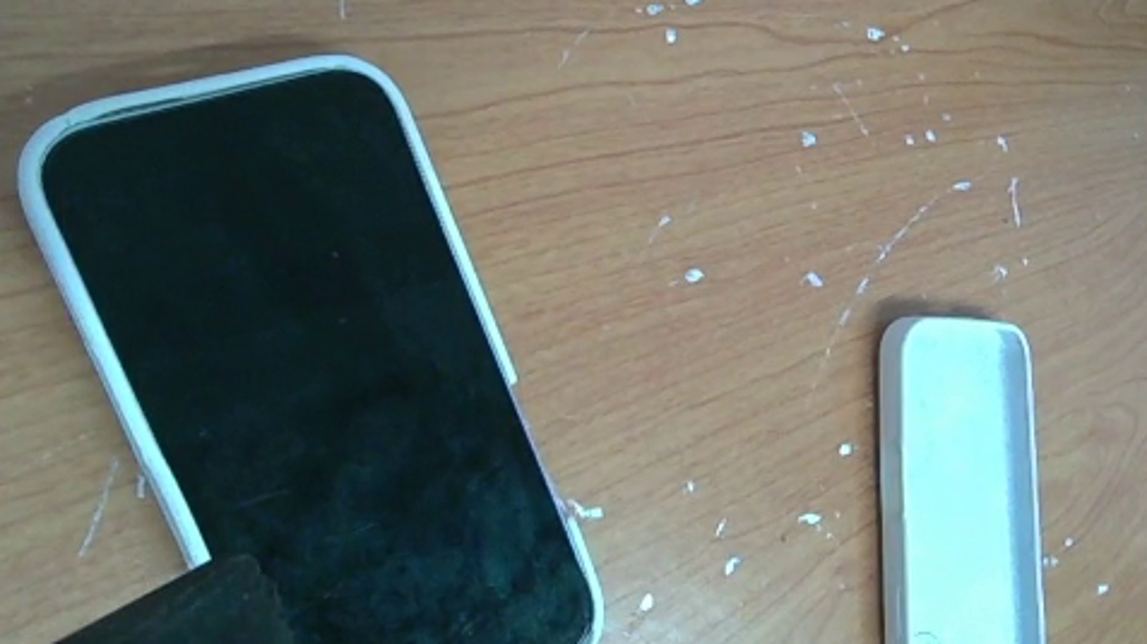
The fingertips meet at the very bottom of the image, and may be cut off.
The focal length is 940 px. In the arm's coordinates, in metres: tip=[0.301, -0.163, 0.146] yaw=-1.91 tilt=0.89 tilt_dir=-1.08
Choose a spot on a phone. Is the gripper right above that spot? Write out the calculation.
Phone: at (246, 231)
Going straight down, the gripper lands at: (330, 527)
Offset right in the picture ~ -0.021 m
Offset up in the picture ~ 0.059 m
Picture right, in the arm's axes = (cos(yaw), sin(yaw)) = (cos(-1.91), sin(-1.91)) = (-0.333, -0.943)
Picture up, in the arm's axes = (-sin(yaw), cos(yaw)) = (0.943, -0.333)
Move = offset right * picture right + offset up * picture up = -0.021 * (-0.333, -0.943) + 0.059 * (0.943, -0.333) = (0.063, 0.000) m
New position = tip + move = (0.301, -0.163) + (0.063, 0.000) = (0.364, -0.163) m
Distance to move = sqrt(0.063**2 + 0.000**2) = 0.063 m
Lined up (within 0.02 m)? 0.063 >= 0.02, so no
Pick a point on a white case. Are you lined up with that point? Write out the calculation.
White case: at (128, 104)
Going straight down, the gripper lands at: (330, 527)
Offset right in the picture ~ -0.043 m
Offset up in the picture ~ 0.081 m
Picture right, in the arm's axes = (cos(yaw), sin(yaw)) = (cos(-1.91), sin(-1.91)) = (-0.333, -0.943)
Picture up, in the arm's axes = (-sin(yaw), cos(yaw)) = (0.943, -0.333)
Move = offset right * picture right + offset up * picture up = -0.043 * (-0.333, -0.943) + 0.081 * (0.943, -0.333) = (0.091, 0.014) m
New position = tip + move = (0.301, -0.163) + (0.091, 0.014) = (0.392, -0.149) m
Distance to move = sqrt(0.091**2 + 0.014**2) = 0.092 m
Lined up (within 0.02 m)? 0.092 >= 0.02, so no
